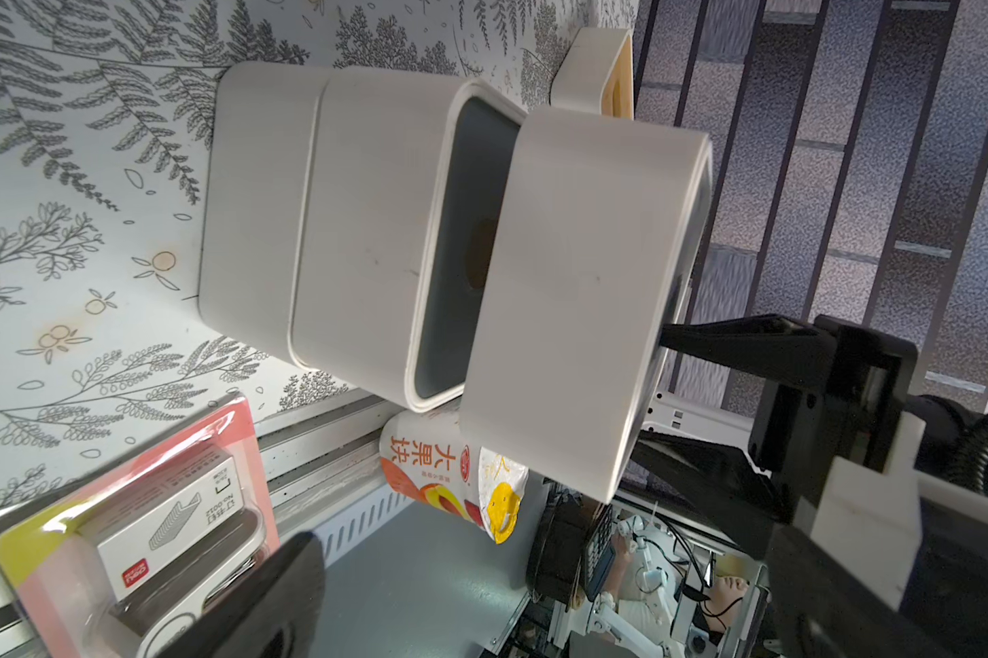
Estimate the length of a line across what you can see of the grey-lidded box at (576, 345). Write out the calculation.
Actual span ≈ 11.3 cm
Edge pixels: (549, 476), (625, 119)
Span in the image = √((625 - 549)² + (476 - 119)²) = 365 px
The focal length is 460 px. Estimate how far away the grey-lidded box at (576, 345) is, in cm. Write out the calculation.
Distance from the camera = focal length · actual span / span in the image = 460 · 11.3 / 365 = 14.2 cm
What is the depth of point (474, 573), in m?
0.624
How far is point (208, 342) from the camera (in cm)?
21.9
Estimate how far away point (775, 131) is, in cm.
75.2
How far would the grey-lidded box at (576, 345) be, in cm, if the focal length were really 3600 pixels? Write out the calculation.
Distance from the camera = focal length · actual span / span in the image = 3600 · 11.3 / 365 = 111.5 cm
